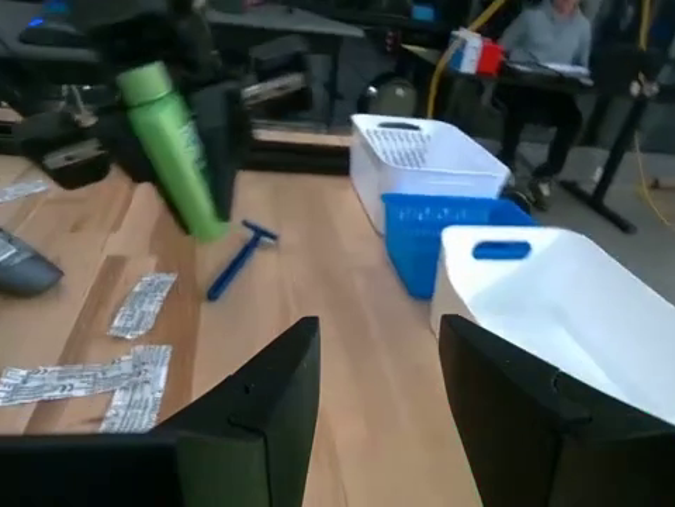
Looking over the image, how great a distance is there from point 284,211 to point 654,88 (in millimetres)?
2766

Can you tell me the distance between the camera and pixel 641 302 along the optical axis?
12.92 inches

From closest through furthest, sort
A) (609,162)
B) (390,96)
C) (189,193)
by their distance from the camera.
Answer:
(189,193), (609,162), (390,96)

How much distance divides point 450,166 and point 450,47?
177.7cm

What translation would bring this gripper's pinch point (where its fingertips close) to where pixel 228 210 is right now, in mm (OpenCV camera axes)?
(-76, -44, 162)

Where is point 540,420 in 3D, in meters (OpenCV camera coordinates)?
(0.028, 0.023, 0.062)

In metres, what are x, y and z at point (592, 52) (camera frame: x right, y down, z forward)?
(1.388, -1.091, 2.442)

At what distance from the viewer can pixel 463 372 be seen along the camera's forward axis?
0.292 feet

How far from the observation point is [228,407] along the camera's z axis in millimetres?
63

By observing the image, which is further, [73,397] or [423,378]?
[423,378]

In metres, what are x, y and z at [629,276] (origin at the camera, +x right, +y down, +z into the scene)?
(0.220, 0.017, 0.339)

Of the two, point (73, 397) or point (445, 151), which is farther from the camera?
point (445, 151)

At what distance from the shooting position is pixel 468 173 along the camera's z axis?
1.597 ft

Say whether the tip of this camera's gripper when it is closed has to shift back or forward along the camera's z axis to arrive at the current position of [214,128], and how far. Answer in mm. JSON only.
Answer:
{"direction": "forward", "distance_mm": 163}

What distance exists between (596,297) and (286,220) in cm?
32.0

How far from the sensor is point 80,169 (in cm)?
30.0

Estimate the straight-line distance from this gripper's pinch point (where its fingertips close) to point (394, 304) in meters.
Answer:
0.30

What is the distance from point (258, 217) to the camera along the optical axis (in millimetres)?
519

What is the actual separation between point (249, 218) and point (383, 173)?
0.16 m

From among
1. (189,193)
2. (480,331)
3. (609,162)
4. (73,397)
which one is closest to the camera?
(480,331)

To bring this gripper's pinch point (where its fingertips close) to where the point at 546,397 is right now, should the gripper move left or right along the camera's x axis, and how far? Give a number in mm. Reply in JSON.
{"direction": "right", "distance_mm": 18}

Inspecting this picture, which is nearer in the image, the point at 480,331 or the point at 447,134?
the point at 480,331

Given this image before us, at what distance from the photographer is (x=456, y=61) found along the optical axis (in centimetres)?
212.2

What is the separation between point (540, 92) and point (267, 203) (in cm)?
264.7

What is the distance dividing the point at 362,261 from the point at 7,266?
0.988ft

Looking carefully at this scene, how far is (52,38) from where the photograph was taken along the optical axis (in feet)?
2.68

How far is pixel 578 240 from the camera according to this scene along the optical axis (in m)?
0.39
